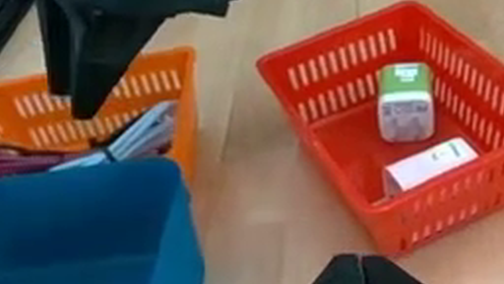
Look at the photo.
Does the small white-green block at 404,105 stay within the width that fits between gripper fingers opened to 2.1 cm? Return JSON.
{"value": false}
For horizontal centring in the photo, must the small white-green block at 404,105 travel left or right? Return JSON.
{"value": "left"}
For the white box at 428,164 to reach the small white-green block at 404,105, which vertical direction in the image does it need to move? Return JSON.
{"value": "up"}
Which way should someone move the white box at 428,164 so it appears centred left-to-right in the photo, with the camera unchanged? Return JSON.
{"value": "left"}
